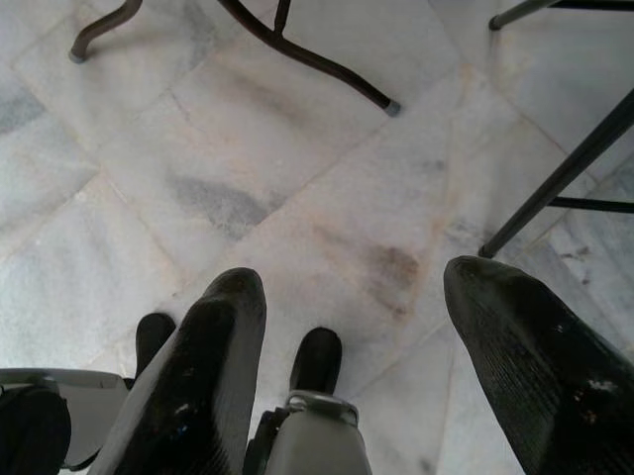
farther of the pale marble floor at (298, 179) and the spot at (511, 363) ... the pale marble floor at (298, 179)
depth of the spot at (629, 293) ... 0.64 meters
